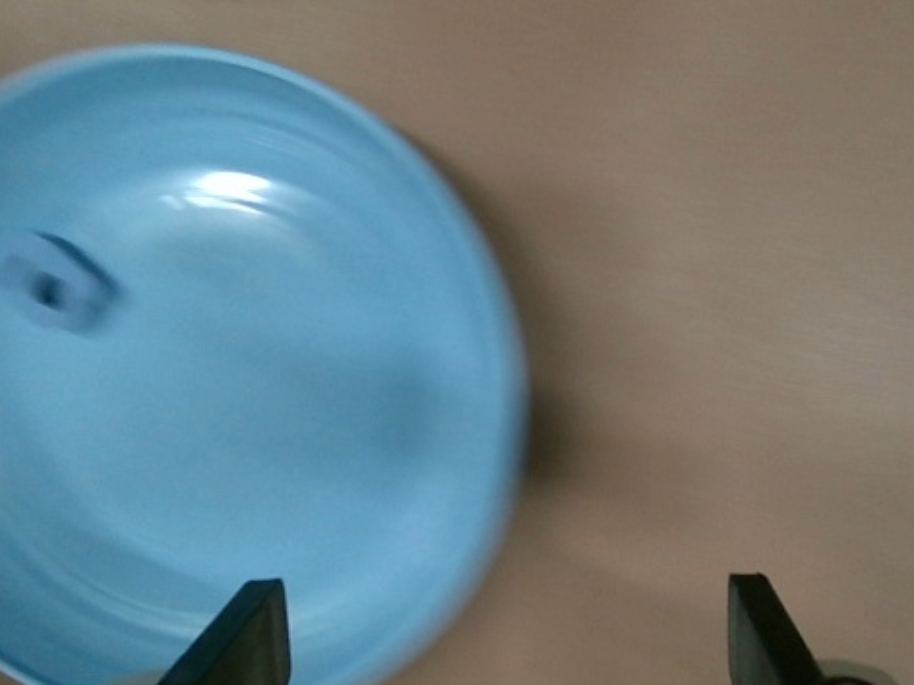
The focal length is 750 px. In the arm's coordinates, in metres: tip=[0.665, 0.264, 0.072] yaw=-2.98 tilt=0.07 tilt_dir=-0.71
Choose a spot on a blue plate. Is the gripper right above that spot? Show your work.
Blue plate: at (229, 360)
Where the gripper would land: (533, 487)
Error right in the picture ~ -0.095 m
Error up in the picture ~ 0.042 m
Picture right, in the arm's axes = (cos(yaw), sin(yaw)) = (cos(-2.98), sin(-2.98)) = (-0.987, -0.161)
Picture up, in the arm's axes = (-sin(yaw), cos(yaw)) = (0.161, -0.987)
Move = error right * picture right + error up * picture up = -0.095 * (-0.987, -0.161) + 0.042 * (0.161, -0.987) = (0.101, -0.026) m
Goal = tip + move = (0.665, 0.264) + (0.101, -0.026) = (0.766, 0.238) m
Distance to move = sqrt(0.101**2 + (-0.026)**2) = 0.104 m
Lined up (within 0.02 m)? 0.104 >= 0.02, so no
